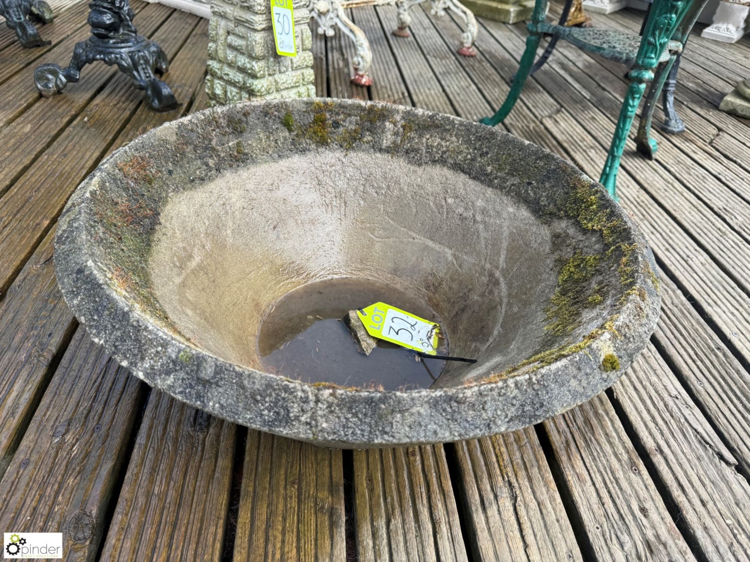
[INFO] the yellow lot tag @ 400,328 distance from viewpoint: 29.8 in.
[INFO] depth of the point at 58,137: 42.9 in.
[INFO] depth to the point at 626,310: 20.3 in.
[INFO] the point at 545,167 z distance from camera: 27.5 in.
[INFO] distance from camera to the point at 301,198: 32.1 in.
